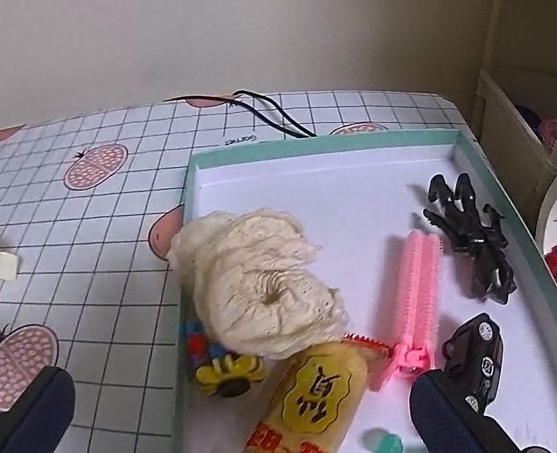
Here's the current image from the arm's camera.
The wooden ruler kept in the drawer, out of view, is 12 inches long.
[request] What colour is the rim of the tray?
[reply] The rim of the tray is green.
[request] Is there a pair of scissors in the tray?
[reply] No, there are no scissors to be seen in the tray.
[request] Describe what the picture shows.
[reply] A tray of small items, including a scrunchie, a hair clip, a snack packet and toys, sits on a table covered with a grid and fruit pattern.
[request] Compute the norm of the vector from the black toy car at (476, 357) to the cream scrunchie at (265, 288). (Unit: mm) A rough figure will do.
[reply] 117 mm
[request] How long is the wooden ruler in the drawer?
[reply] 12 inches
